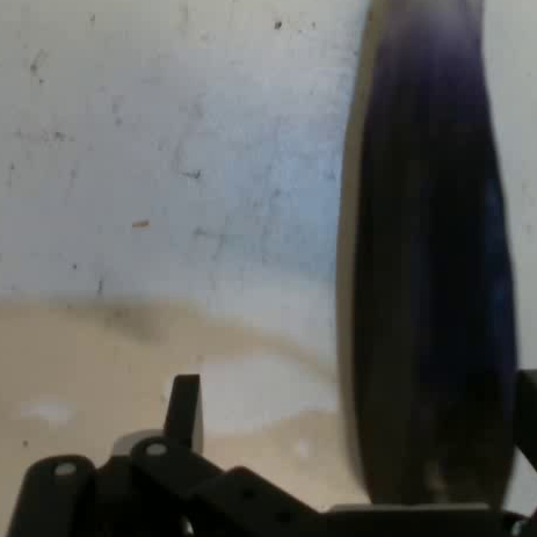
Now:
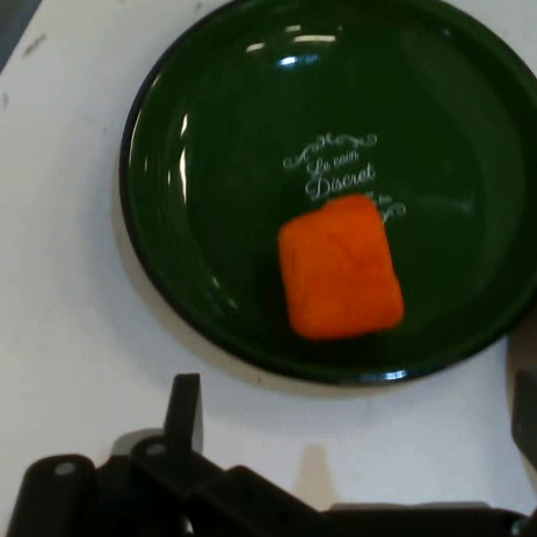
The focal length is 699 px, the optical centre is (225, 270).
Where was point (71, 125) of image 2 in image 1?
out of view
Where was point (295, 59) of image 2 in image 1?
out of view
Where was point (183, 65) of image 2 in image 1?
out of view
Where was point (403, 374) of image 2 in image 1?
out of view
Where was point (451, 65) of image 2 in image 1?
out of view
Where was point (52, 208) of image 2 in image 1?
out of view
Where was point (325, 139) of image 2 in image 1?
out of view
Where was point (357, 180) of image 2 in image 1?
out of view
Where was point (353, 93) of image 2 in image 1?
out of view
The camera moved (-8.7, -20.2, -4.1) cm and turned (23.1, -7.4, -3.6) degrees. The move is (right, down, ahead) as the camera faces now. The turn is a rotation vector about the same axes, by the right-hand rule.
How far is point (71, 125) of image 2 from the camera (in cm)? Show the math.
Match in image 1: out of view, so can't triangulate
Estimated depth ≈ 40.4 cm
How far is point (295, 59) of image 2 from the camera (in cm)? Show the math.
Match in image 1: out of view, so can't triangulate
Estimated depth ≈ 40.5 cm
